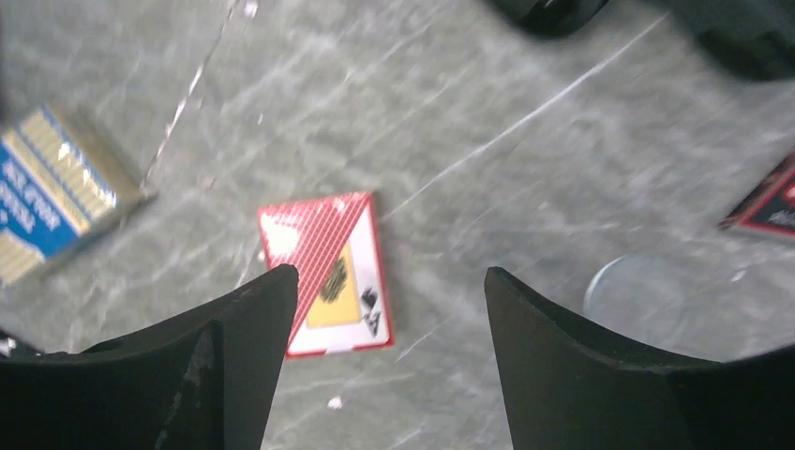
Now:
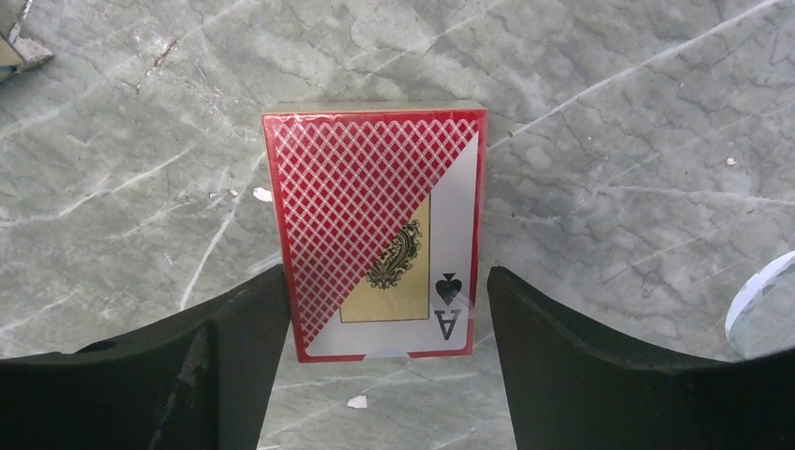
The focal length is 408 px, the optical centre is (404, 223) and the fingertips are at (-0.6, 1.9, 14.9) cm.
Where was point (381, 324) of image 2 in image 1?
[331, 328]
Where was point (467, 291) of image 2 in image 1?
[381, 299]
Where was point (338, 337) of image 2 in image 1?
[307, 340]
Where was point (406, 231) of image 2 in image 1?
[337, 265]
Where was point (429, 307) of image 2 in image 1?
[359, 312]
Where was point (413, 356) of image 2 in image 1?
[355, 350]
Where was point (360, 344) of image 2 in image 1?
[321, 343]
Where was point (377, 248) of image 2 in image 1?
[322, 278]
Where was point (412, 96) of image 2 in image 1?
[339, 191]
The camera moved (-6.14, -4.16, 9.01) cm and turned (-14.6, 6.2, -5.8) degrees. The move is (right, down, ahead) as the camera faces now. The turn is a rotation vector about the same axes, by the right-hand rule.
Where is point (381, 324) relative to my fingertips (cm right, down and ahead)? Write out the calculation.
Match in image 1: (331, 328)
Lens distortion: small
Corrected for the turn = (331, 328) rotated by (14.6, -6.2, 5.8) degrees = (282, 213)
Disparity in y = 213 - 324 = -111 px
Pixels from centre = 213 - 223 = -10 px
Depth = (focal length × move down - pixels from centre × move ahead) / disparity = (408 × (-4.16) - (-10) × 9.01) / (-111) = (-1697.28 - (-90.1)) / (-111) = -1607.18 / (-111) = 14.5 cm
Right of the camera = (x - centre x) × depth / focal length = (381 - 404) × 14.5 / 408 = -0.8 cm
Down from the camera = (y - centre y) × depth / focal length = (324 - 223) × 14.5 / 408 = 3.6 cm
Offset = (right, down, depth) - fingertips = (-0.8, 3.6, 14.5) - (-0.6, 1.9, 14.9) = (-0.2, 1.7, -0.4) cm
Between the fingers? yes
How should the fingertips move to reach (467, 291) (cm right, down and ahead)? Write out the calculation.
Match in image 1: (381, 299)
Lens distortion: small
Corrected for the turn = (381, 299) rotated by (14.6, -6.2, 5.8) degrees = (334, 190)
Disparity in x = 334 - 467 = -133 px
Pixels from centre = 334 - 404 = -70 px
Depth = (focal length × move right - pixels from centre × move ahead) / disparity = (408 × (-6.14) - (-70) × 9.01) / (-133) = (-2505.12 - (-630.7)) / (-133) = -1874.42 / (-133) = 14.1 cm
Right of the camera = (x - centre x) × depth / focal length = (467 - 404) × 14.1 / 408 = 2.2 cm
Down from the camera = (y - centre y) × depth / focal length = (291 - 223) × 14.1 / 408 = 2.4 cm
Offset = (right, down, depth) - fingertips = (2.2, 2.4, 14.1) - (-0.6, 1.9, 14.9) = (2.8, 0.5, -0.8) cm
Between the fingers? maybe
